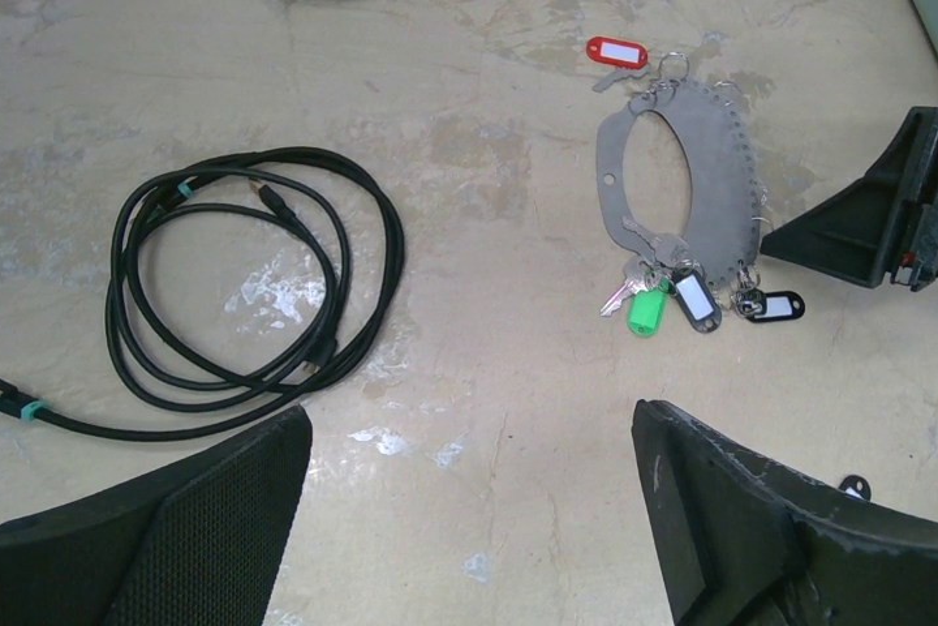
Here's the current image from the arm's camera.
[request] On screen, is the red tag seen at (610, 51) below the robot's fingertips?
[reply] no
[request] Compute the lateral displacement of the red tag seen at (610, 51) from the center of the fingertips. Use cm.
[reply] right: 8.7 centimeters
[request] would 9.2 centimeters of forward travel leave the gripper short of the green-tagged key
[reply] yes
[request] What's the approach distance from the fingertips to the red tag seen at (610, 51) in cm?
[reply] 36.4 centimeters
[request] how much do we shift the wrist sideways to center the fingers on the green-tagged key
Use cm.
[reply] right: 10.5 centimeters
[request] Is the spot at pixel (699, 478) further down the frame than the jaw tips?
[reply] yes
